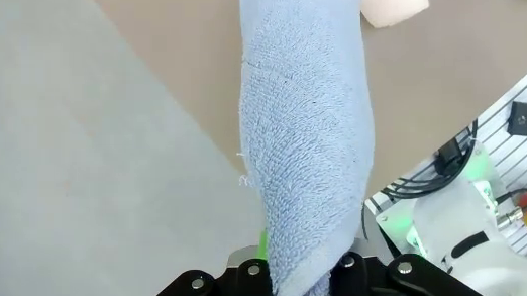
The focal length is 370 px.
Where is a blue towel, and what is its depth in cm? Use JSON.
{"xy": [305, 106], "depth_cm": 12.6}
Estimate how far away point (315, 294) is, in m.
0.10
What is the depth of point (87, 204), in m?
1.62
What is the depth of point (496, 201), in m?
0.55
